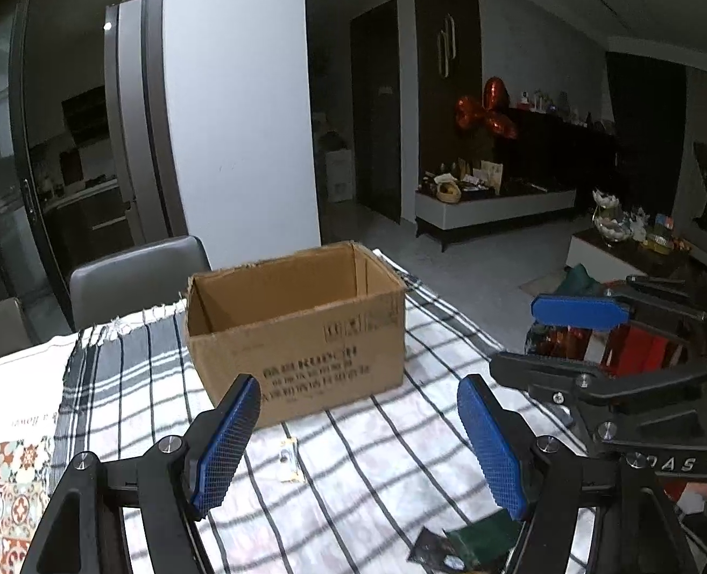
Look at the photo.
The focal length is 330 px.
the depth at the small pale packet at <290, 460>? In cm, please. Roughly is fine.
approximately 32 centimetres
the depth at the open brown cardboard box at <298, 358>? In cm, please. Roughly is fine.
approximately 33 centimetres
the depth at the spot at pixel <112, 163>? In cm, please. Roughly is fine.
approximately 260 centimetres
the depth at the spot at pixel <253, 515>? In cm, please. Roughly is fine.
approximately 27 centimetres
the depth at the spot at pixel <495, 361>? In cm, please. Roughly is fine.
approximately 14 centimetres
